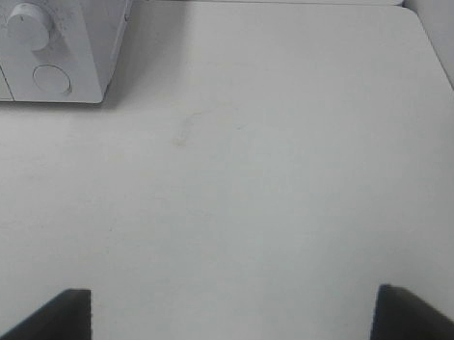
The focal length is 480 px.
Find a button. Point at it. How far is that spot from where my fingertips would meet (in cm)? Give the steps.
Where the fingertips would meet: at (233, 320), depth ≈ 12.0 cm
Button: at (51, 78), depth ≈ 48.5 cm
Forward = object depth - fingertip depth = 48.5 - 12.0 = 36.5 cm
Right of the fingertips ≈ -18.1 cm
Down from the fingertips ≈ -14.9 cm
Total distance = sqrt(forward^2 + right^2 + down^2) = sqrt(36.5^2 + (-18.1)^2 + (-14.9)^2) = 43.4 cm
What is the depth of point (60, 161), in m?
0.475
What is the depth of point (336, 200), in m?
0.450
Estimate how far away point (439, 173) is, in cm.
47.7
